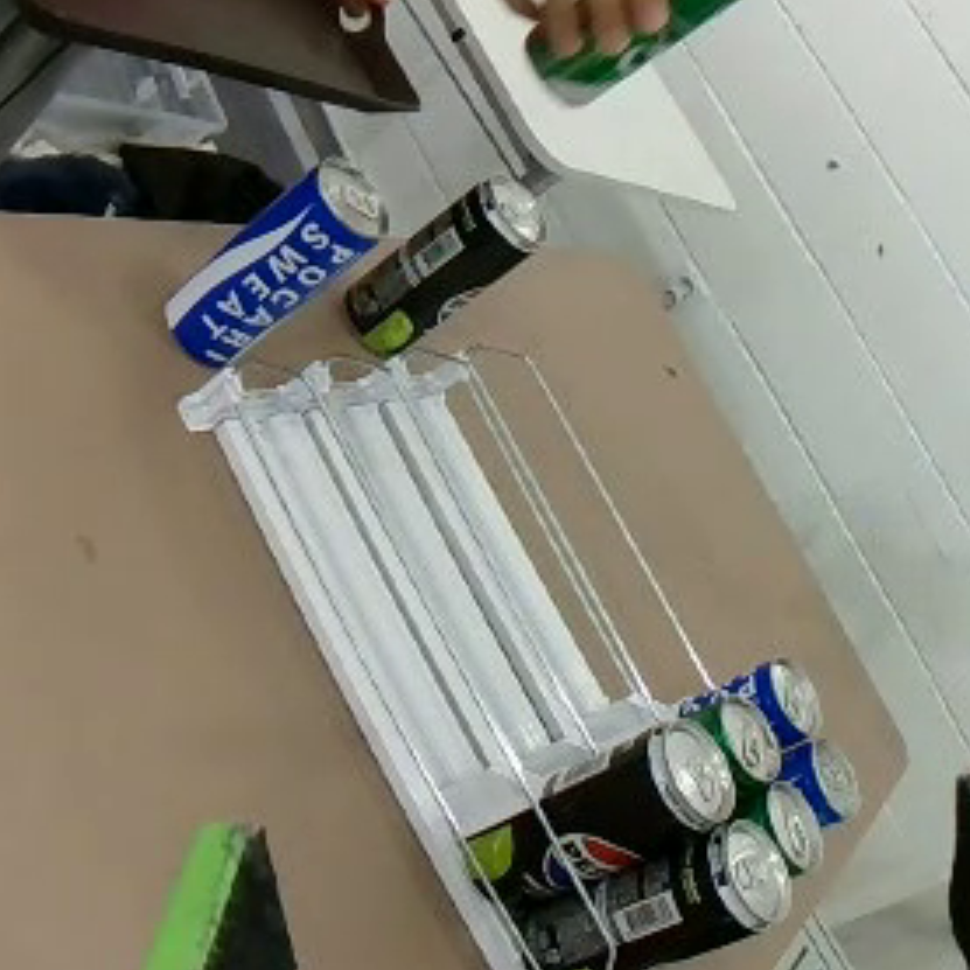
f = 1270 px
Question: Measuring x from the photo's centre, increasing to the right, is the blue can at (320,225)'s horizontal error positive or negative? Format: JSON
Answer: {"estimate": "negative"}

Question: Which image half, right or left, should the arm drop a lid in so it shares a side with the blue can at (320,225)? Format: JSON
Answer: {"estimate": "left"}

